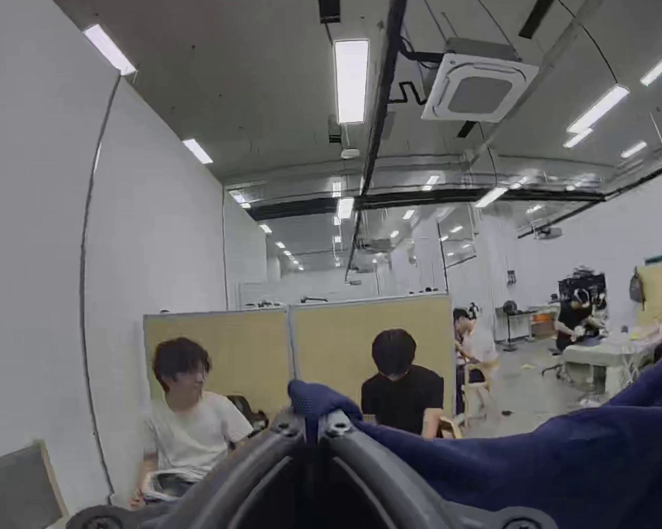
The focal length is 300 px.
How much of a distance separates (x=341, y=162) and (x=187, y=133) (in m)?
3.70

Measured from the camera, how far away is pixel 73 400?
3.365ft

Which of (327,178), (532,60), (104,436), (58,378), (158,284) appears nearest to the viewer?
(58,378)

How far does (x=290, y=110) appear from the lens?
5406mm

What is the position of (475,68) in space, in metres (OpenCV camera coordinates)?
(1.343, -1.806, 2.203)

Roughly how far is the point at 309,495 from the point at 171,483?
4.392ft

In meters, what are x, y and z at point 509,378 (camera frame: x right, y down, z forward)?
(2.849, 1.757, 4.029)

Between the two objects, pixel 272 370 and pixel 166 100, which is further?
pixel 166 100

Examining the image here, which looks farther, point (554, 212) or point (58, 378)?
point (554, 212)

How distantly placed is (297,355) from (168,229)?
1.54 m

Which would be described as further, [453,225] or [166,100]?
[453,225]

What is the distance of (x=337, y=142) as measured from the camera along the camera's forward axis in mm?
6647

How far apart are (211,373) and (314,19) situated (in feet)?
14.73

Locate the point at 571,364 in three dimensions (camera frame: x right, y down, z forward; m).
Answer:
(3.242, 1.272, 3.064)

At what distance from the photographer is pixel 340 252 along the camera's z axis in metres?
7.07

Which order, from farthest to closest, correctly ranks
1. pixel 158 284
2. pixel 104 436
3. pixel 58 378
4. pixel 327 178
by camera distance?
1. pixel 327 178
2. pixel 158 284
3. pixel 104 436
4. pixel 58 378

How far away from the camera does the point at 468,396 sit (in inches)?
113.40

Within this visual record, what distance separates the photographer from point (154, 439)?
3.421ft

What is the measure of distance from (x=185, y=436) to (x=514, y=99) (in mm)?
3977

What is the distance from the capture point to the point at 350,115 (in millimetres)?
3106

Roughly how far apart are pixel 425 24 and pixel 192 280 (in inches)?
180.01

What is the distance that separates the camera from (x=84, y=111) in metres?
1.22

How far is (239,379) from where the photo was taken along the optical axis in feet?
5.63
